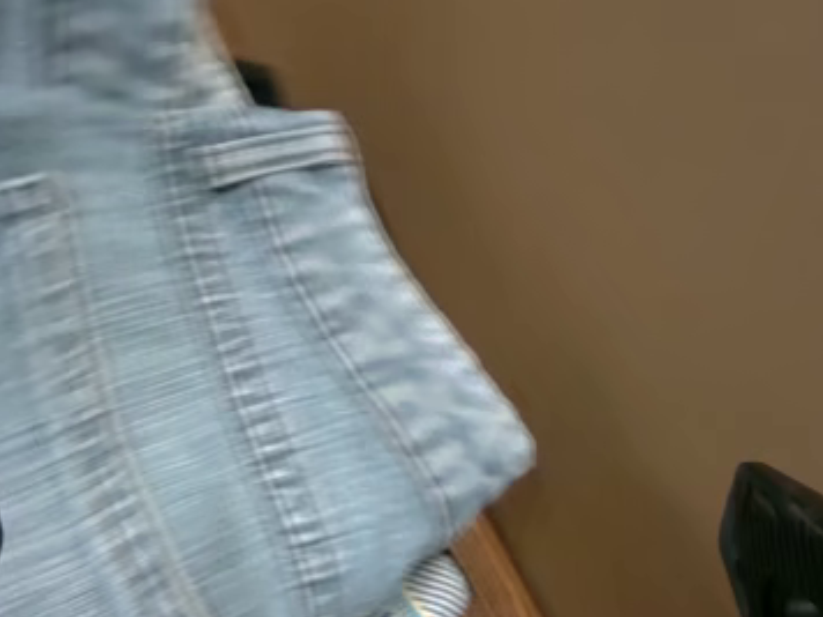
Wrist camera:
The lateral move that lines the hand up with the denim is nine centimetres to the left.
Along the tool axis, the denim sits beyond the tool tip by ten centimetres.
